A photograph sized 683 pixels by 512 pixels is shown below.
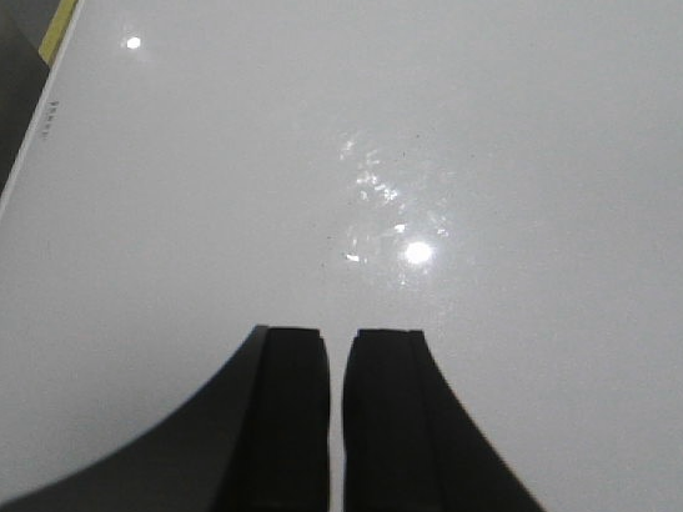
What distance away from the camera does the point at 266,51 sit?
50.9 centimetres

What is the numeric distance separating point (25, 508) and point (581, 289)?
0.331 meters

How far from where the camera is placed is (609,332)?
33.4 centimetres

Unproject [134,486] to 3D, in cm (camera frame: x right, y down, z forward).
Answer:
(-2.3, 2.5, 6.8)

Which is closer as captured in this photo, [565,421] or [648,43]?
[565,421]

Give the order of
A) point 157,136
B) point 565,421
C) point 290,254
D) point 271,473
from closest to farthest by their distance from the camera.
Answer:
1. point 271,473
2. point 565,421
3. point 290,254
4. point 157,136

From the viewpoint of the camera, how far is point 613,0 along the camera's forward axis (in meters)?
0.458

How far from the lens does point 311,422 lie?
90 millimetres

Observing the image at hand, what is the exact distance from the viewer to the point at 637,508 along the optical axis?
29.1 cm

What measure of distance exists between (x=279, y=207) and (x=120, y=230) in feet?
0.387

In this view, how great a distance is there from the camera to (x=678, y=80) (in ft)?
1.340

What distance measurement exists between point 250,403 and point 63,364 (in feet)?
1.134

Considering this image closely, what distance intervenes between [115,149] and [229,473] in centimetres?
45.9

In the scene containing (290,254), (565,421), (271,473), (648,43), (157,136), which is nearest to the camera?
(271,473)

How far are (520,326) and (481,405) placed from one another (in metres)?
0.050

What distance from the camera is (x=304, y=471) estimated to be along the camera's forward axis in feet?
0.262

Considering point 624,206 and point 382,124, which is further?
point 382,124

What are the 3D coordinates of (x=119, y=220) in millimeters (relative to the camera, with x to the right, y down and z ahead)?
(-162, -26, 446)

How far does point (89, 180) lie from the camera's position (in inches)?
18.61

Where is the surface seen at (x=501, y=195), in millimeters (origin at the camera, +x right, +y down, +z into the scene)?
(102, -39, 390)

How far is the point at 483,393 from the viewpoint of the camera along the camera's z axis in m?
0.330

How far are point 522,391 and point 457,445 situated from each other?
0.259 m

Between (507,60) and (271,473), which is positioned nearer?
(271,473)
